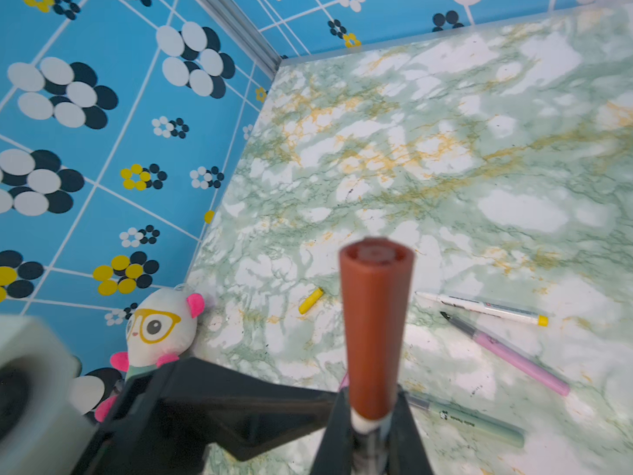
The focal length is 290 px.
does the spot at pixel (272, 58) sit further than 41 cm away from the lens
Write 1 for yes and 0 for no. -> 1
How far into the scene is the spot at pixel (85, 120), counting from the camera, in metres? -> 0.523 m.
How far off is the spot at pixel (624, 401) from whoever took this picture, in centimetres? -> 19.4 cm.
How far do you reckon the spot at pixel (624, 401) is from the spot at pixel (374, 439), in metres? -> 0.267 m.
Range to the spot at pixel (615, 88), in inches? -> 10.2 in.
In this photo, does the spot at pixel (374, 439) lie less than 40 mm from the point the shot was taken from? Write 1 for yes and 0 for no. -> 0
